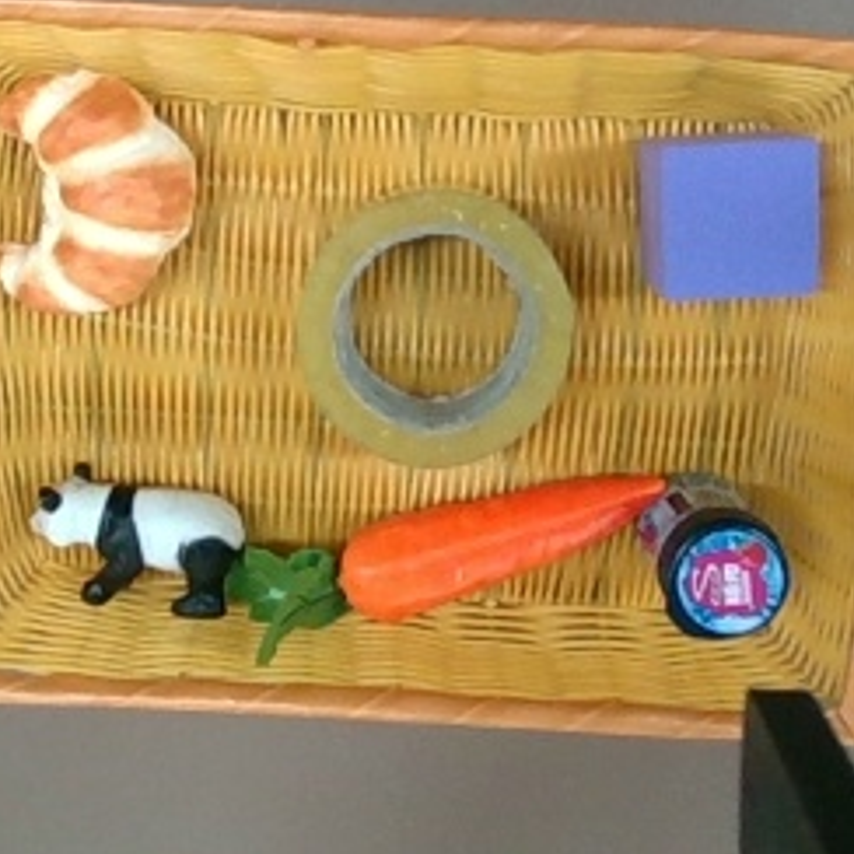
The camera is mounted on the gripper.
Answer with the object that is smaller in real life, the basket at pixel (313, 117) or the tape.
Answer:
the tape
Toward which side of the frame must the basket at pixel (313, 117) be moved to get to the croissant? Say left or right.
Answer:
left
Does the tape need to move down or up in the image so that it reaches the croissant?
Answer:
up
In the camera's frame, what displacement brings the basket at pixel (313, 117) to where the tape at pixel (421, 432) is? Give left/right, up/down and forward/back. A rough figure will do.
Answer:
right by 47 millimetres, down by 130 millimetres and back by 35 millimetres
